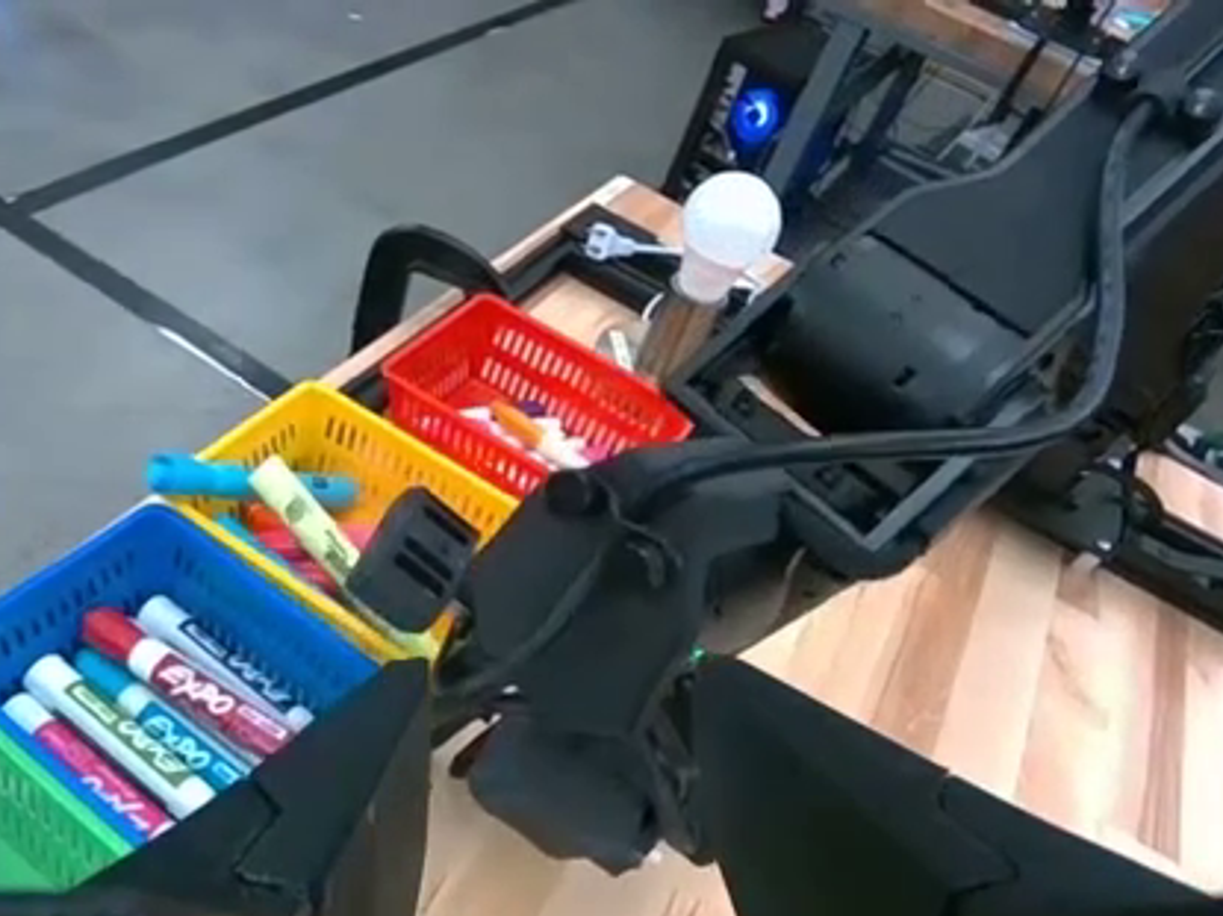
The real width of the white cap @ (729, 222) is roughly 5 centimetres.
The z-distance from the camera to the blue bin @ (154, 558) is 42 centimetres.
The overall length of the white cap @ (729, 222) works out to 7 centimetres.
Judging by eye, the white cap @ (729, 222) is 56 centimetres from the camera.
